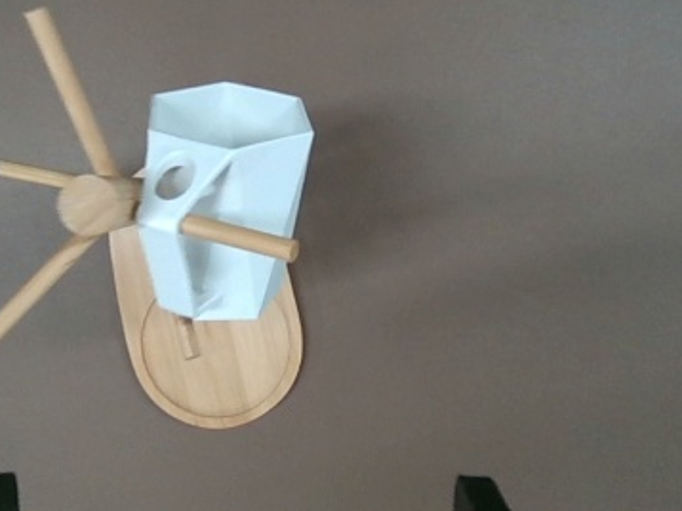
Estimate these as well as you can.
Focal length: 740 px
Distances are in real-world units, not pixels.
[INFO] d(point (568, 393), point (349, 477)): 19.1 centimetres
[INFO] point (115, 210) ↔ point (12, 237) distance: 32.4 centimetres
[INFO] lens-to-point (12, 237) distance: 57.3 centimetres
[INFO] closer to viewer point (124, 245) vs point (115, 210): point (115, 210)
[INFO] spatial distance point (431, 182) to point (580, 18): 17.3 centimetres
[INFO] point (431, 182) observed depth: 59.4 centimetres
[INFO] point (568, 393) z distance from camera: 61.8 centimetres
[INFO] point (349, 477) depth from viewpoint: 61.2 centimetres
